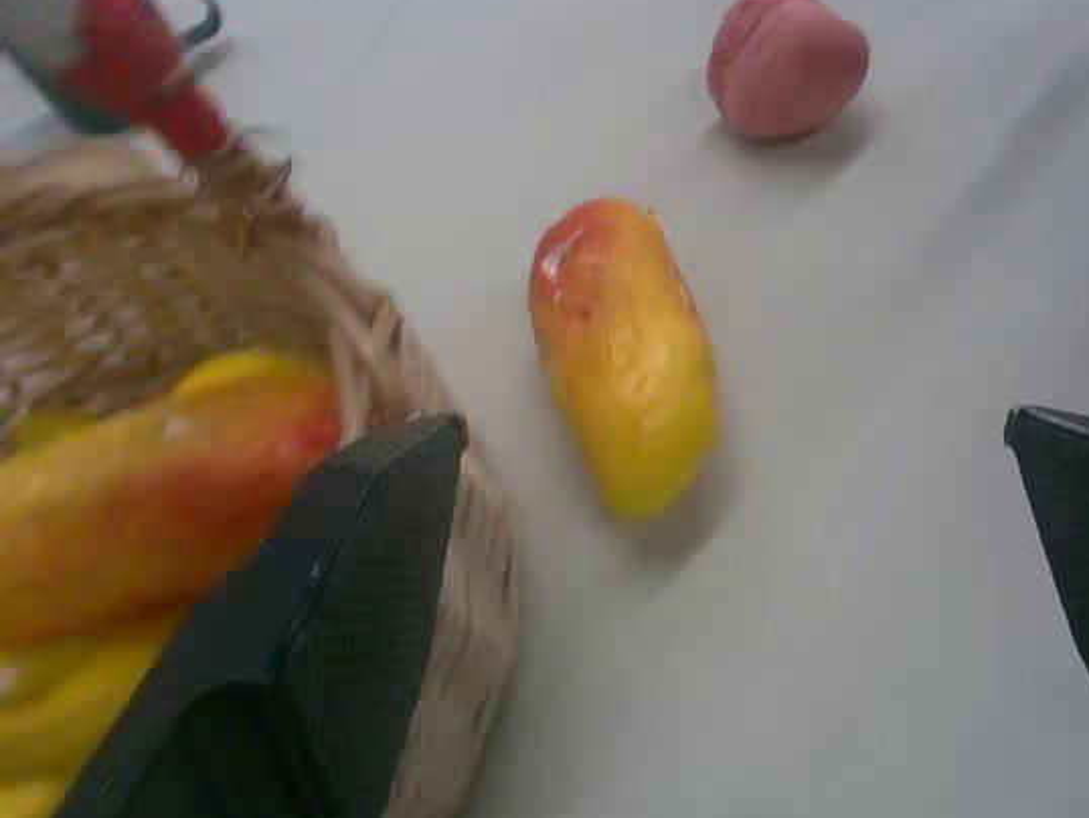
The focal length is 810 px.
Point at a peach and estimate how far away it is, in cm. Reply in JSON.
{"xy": [786, 59], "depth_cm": 30.8}
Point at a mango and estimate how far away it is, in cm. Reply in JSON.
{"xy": [622, 353], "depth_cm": 22.9}
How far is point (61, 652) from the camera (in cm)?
18.5
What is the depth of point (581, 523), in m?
0.247
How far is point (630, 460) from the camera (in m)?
0.219
